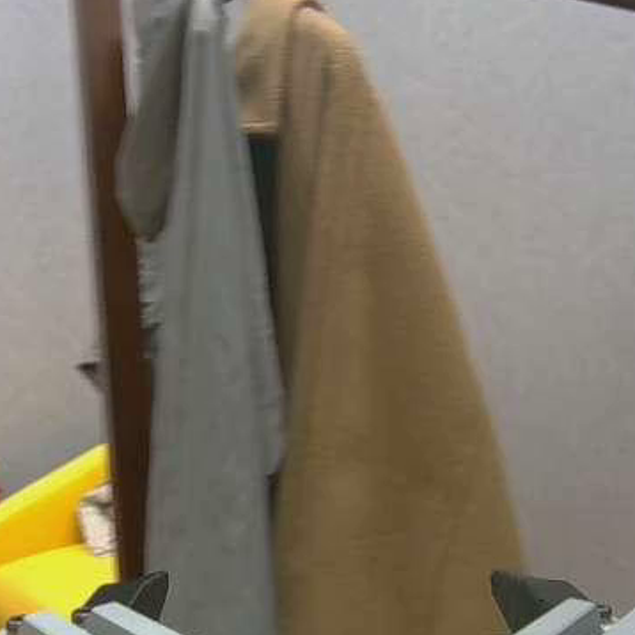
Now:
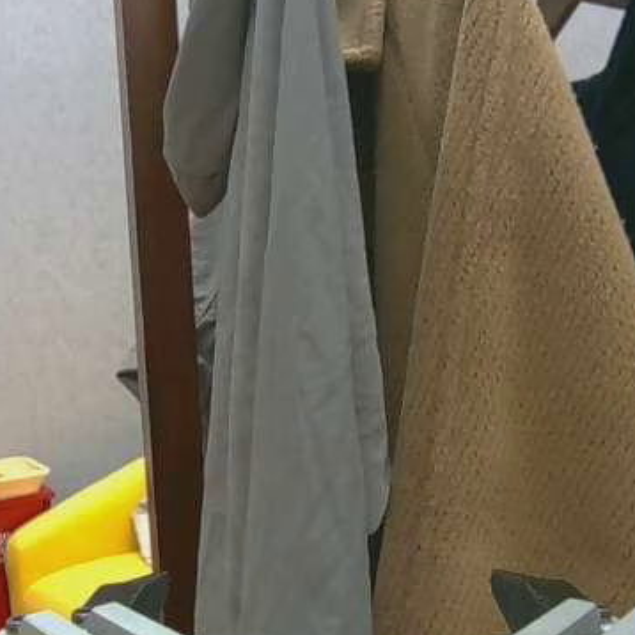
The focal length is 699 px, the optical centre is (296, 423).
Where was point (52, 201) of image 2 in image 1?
out of view
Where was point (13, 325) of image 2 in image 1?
out of view
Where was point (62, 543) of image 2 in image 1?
[9, 537]
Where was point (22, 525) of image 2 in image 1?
out of view
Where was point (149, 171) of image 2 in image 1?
[105, 204]
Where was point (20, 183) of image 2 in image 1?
out of view
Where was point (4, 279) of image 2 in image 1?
out of view
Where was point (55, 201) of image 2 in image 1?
out of view
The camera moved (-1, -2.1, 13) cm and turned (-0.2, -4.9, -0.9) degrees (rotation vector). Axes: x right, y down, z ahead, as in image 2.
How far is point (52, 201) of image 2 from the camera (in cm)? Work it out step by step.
Match in image 1: out of view, so can't triangulate
Estimated depth ≈ 198.1 cm
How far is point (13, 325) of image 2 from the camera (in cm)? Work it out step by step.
Match in image 1: out of view, so can't triangulate
Estimated depth ≈ 195.3 cm
